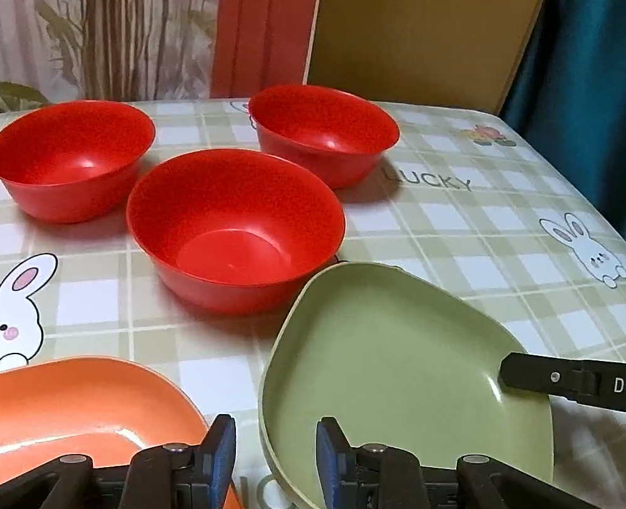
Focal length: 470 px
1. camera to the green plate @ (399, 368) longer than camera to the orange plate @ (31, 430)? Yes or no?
Yes
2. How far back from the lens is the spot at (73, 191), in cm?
24.5 cm or so.
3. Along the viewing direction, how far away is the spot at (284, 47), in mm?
The spot at (284, 47) sits about 485 mm away.
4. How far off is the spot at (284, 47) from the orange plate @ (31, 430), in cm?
Around 45.4 cm.
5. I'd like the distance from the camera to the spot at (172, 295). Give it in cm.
Depth: 25.7 cm.
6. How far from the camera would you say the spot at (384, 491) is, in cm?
About 8.0 cm from the camera.
